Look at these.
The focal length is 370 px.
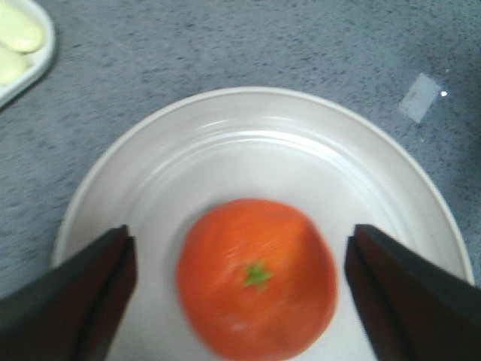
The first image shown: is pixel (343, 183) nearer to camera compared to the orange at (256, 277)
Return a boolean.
False
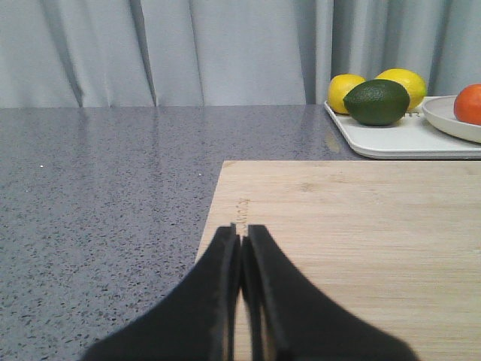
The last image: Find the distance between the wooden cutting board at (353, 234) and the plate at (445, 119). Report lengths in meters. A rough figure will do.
Somewhere around 0.29 m.
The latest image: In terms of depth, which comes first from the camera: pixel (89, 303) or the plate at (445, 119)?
Pretty sure it's pixel (89, 303).
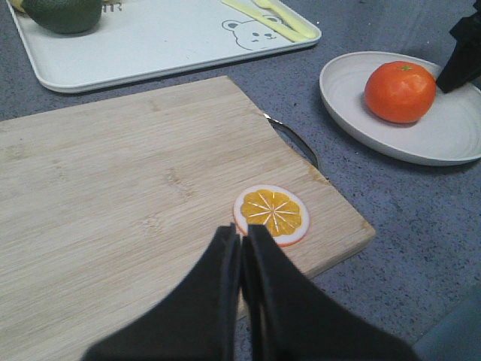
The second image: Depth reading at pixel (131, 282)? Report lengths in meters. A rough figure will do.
Close to 0.24 m.
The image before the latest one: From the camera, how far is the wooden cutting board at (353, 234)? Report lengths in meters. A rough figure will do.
Depth: 0.25 m.
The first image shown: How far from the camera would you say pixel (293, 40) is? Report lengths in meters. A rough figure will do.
Close to 0.25 m.
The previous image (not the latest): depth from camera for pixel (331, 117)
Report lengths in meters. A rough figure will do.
Close to 0.57 m.
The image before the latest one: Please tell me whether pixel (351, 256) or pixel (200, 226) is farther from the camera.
Pixel (200, 226) is further.
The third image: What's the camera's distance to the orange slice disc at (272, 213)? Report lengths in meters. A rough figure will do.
It's roughly 0.28 m from the lens.
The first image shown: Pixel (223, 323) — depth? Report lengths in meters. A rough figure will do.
Approximately 0.14 m.
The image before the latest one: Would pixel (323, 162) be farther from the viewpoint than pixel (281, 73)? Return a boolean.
False
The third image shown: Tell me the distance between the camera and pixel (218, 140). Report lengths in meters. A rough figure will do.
I'd say 0.34 m.
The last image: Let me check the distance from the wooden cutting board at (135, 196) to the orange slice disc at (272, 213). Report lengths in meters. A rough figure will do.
Straight line: 0.11 m.
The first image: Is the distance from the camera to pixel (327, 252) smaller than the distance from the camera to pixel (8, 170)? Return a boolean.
True
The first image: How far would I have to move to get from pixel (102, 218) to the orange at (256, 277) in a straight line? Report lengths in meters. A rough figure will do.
Estimated: 0.09 m.
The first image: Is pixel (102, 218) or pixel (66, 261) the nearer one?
Pixel (66, 261).
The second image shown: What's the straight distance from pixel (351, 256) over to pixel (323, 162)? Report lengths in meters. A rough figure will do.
~0.16 m
